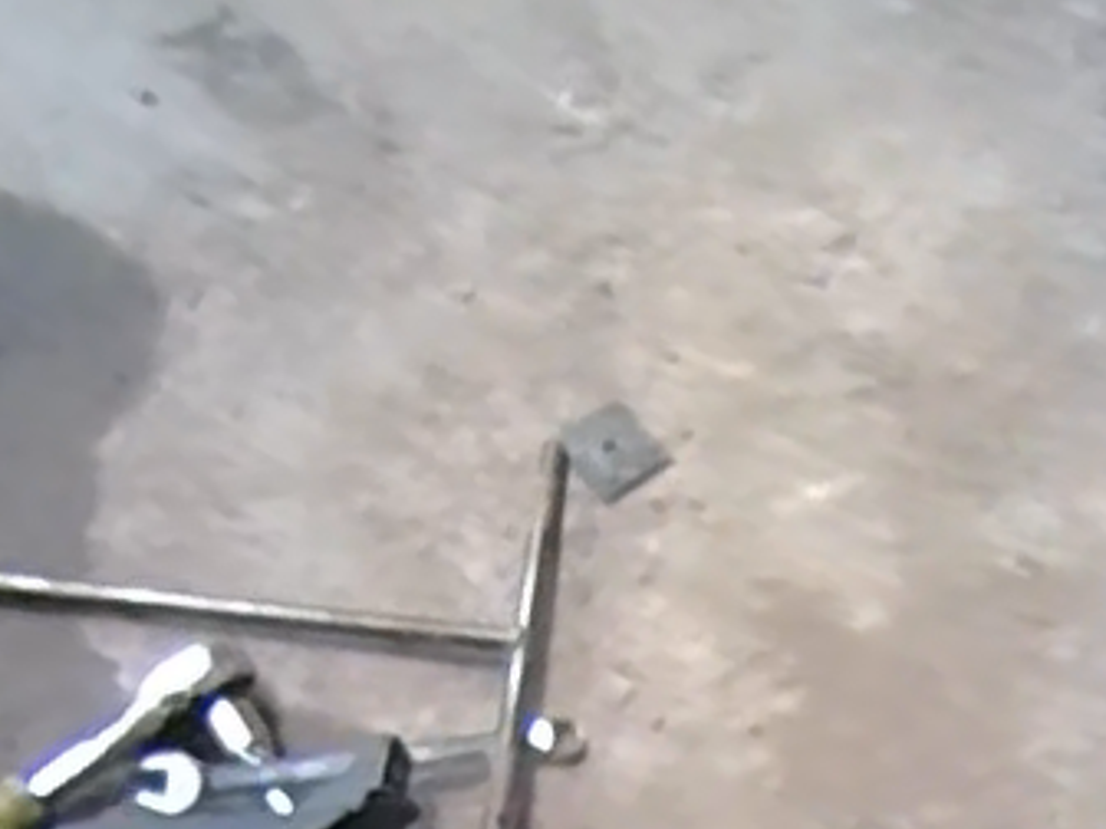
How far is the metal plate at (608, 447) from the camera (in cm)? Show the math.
Endpoints: (588, 413), (638, 487)
Physical size ≈ 3.6 cm
Size in pixels = sqrt((638 - 588)^2 + (487 - 413)^2) = 89 px
Focal length ≈ 1870 px
Distance from the camera = focal length * physical size / size in pixels = 1870 * 3.6 / 89 = 75.6 cm
